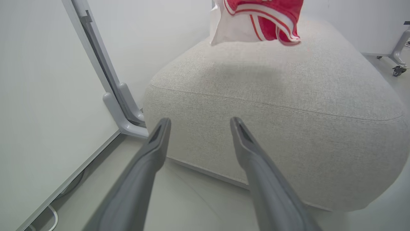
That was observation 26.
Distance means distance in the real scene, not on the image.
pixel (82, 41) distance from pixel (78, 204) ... 52 centimetres
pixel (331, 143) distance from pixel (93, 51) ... 67 centimetres
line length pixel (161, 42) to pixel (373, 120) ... 84 centimetres
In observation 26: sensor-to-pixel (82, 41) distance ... 47 centimetres
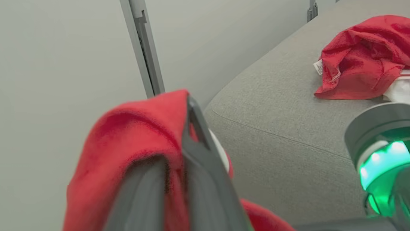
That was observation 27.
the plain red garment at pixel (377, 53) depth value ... 46 centimetres
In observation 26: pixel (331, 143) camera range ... 24 centimetres
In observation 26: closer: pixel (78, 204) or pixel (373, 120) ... pixel (373, 120)
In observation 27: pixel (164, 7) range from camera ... 77 centimetres
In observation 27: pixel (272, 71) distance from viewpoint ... 63 centimetres
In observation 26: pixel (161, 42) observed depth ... 81 centimetres
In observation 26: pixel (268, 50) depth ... 39 centimetres
